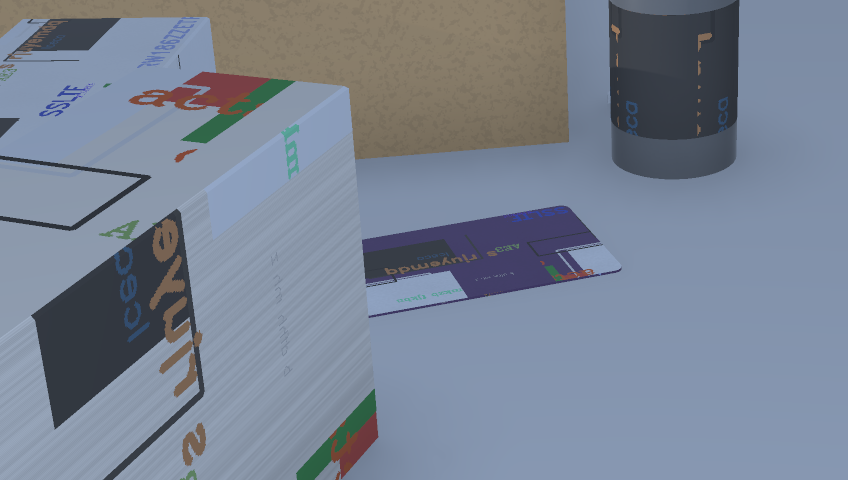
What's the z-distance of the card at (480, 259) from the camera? 0.546 m
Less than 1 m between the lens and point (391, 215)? yes
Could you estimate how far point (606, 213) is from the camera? 0.574 m
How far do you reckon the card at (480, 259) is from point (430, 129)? 0.096 m
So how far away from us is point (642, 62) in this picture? 0.582 m
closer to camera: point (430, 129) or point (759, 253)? point (759, 253)
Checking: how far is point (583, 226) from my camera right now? 0.564 m
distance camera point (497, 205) 0.586 m
